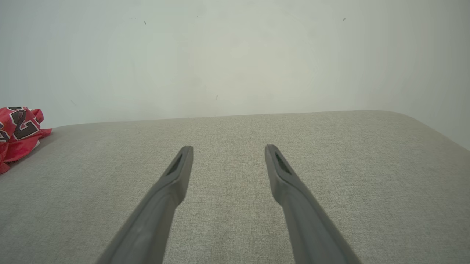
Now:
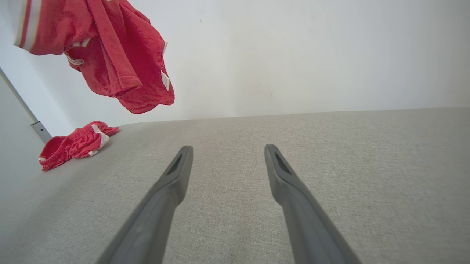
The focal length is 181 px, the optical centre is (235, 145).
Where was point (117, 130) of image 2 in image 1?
[50, 132]
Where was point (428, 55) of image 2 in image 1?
[339, 69]
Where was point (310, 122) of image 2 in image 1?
[243, 123]
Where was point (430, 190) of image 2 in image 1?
[317, 171]
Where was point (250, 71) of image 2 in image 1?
[195, 76]
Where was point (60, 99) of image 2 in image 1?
out of view
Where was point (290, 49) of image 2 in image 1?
[230, 58]
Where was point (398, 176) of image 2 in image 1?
[297, 163]
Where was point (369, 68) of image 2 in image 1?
[296, 78]
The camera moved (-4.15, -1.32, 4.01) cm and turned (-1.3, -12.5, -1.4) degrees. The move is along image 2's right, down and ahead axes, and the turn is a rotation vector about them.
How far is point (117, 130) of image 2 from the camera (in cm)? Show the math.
In image 1: (50, 132)
Lens distortion: too large to triangulate
Estimated depth ≈ 55.0 cm
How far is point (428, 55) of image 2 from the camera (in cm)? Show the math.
In image 1: (339, 69)
Lens distortion: too large to triangulate
Estimated depth ≈ 42.4 cm
